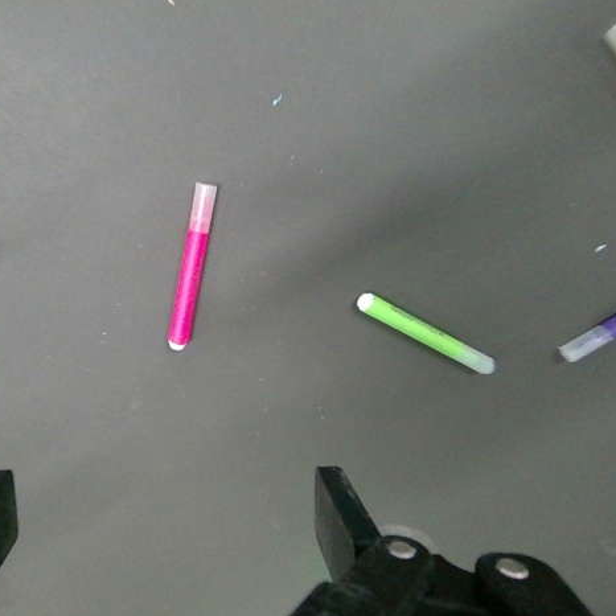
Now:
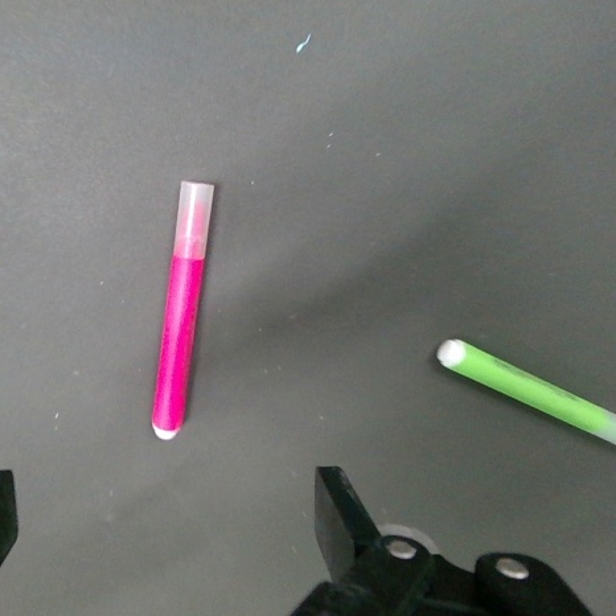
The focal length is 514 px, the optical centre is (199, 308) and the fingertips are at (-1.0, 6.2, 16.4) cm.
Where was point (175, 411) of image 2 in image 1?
[184, 332]
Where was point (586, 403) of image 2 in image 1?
[449, 338]
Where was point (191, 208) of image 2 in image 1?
[201, 200]
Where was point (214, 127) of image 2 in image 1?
[218, 148]
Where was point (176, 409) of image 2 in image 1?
[185, 330]
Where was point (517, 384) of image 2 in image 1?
[406, 323]
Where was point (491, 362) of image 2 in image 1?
[389, 308]
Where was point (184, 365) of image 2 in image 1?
[191, 301]
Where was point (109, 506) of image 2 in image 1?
[135, 398]
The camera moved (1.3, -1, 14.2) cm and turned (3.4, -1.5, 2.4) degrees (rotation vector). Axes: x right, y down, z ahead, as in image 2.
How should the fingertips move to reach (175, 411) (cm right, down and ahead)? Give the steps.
In image 1: (184, 332)
Lens distortion: small
With the camera's turn undone = (184, 332) rotated by (-3.4, 1.5, -2.4) degrees = (199, 363)
Parallax in y = 363 - 411 = -48 px
Pixels from centre = 363 - 308 = 55 px
Depth = (focal length · move down - pixels from centre · move ahead) / parallax = (514 · (-1) - 55 · 14.2) / (-48) = (-514 - 781) / (-48) = -1295 / (-48) = 27.0 cm
Right of the camera = (x - centre x) · depth / focal length = (175 - 199) · 27.0 / 514 = -1.3 cm
Down from the camera = (y - centre y) · depth / focal length = (411 - 308) · 27.0 / 514 = 5.4 cm
Offset = (right, down, depth) - fingertips = (-1.3, 5.4, 27.0) - (-1.0, 6.2, 16.4) = (-0.3, -0.8, 10.6) cm
Would the fingertips close on that exact spot? no
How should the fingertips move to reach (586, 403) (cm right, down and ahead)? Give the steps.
In image 1: (449, 338)
Lens distortion: small
With the camera's turn undone = (449, 338) rotated by (-3.4, 1.5, -2.4) degrees = (469, 358)
Parallax in x = 469 - 586 = -117 px
Pixels from centre = 469 - 199 = 270 px
Depth = (focal length · move right - pixels from centre · move ahead) / parallax = (514 · 1.3 - 270 · 14.2) / (-117) = (668.2 - 3834) / (-117) = -3165.8 / (-117) = 27.1 cm
Right of the camera ≈ 20.7 cm
Down from the camera ≈ 5.1 cm
Offset = (right, down, depth) - fingertips = (20.7, 5.1, 27.1) - (-1.0, 6.2, 16.4) = (21.7, -1.1, 10.7) cm
Would the fingertips close on that exact spot? no
